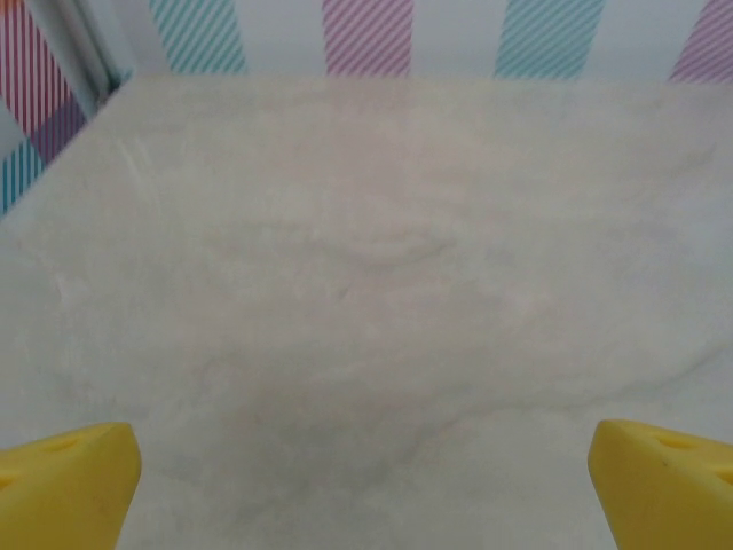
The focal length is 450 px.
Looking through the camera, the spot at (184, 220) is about 12.5 inches away.
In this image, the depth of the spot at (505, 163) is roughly 13.9 inches.
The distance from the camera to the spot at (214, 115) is 16.2 inches.
